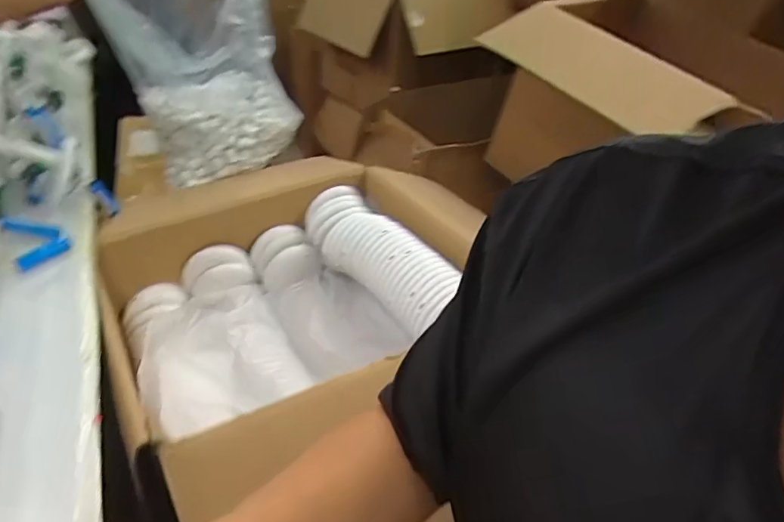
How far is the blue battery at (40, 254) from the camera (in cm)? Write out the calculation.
Edges: (17, 267), (70, 240)
Real span ≈ 7.5 cm
Span in the image = √((70 - 17)² + (267 - 240)²) = 59 px
Focal length ≈ 510 px
Distance from the camera = focal length × real span / span in the image = 510 × 7.5 / 59 = 64.8 cm
